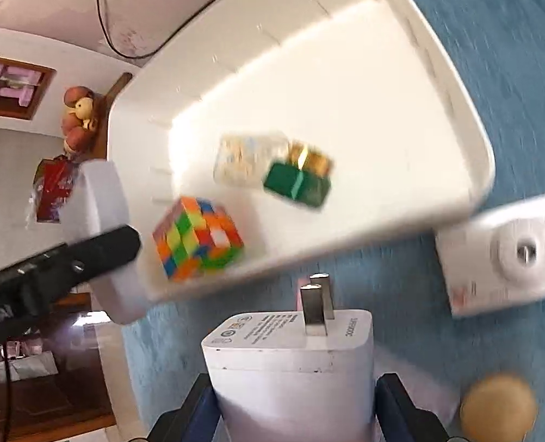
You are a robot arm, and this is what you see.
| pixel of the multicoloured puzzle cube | [197, 237] |
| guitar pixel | Guitar not found. |
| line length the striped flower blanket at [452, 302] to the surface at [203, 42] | Not in frame. |
